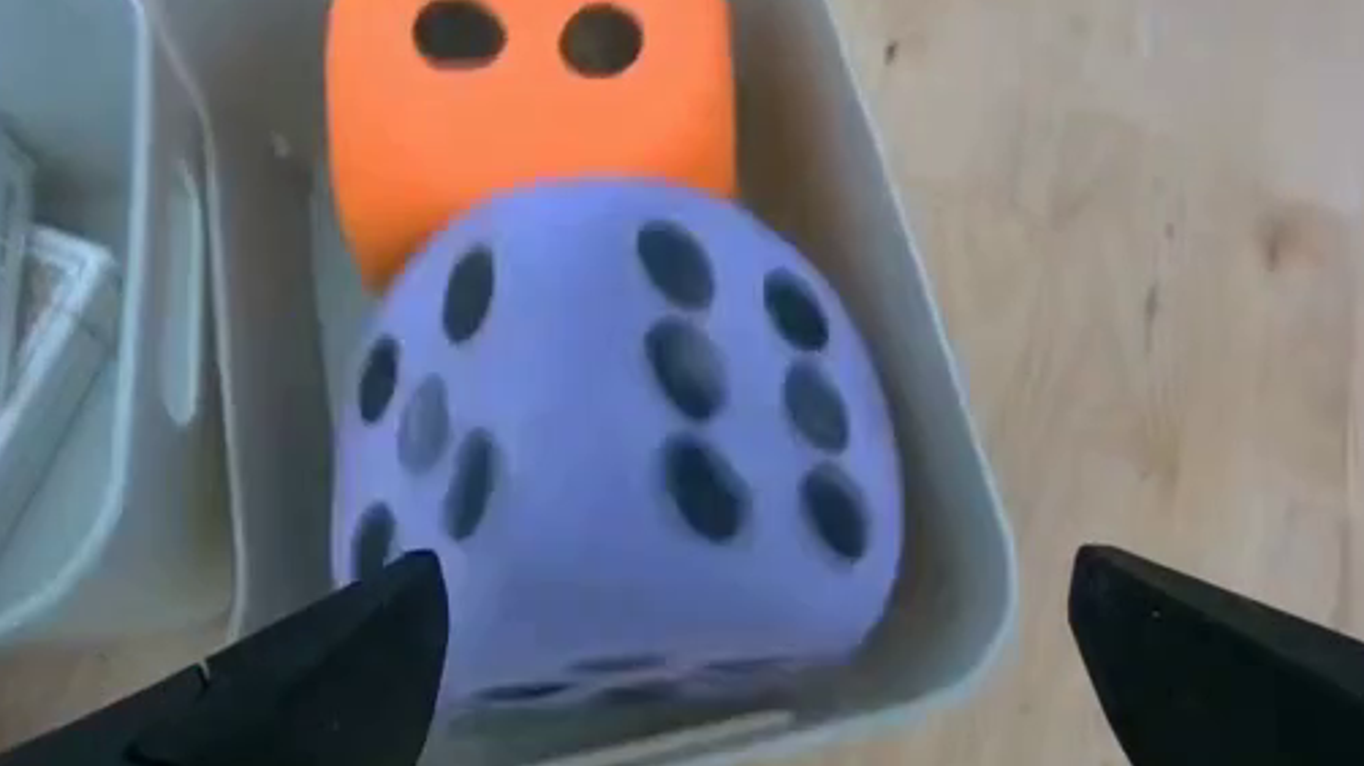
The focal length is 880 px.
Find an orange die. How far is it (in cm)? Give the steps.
Pixel: (531, 44)
Endpoints: (326, 110), (733, 83)
Size in pixels = sqrt((733 - 326)^2 + (110 - 83)^2) = 408 px
Physical size ≈ 8.0 cm
Depth = focal length * physical size / size in pixels = 880 * 8.0 / 408 = 17.3 cm
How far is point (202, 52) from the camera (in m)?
0.188
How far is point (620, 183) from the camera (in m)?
0.153
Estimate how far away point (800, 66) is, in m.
0.189
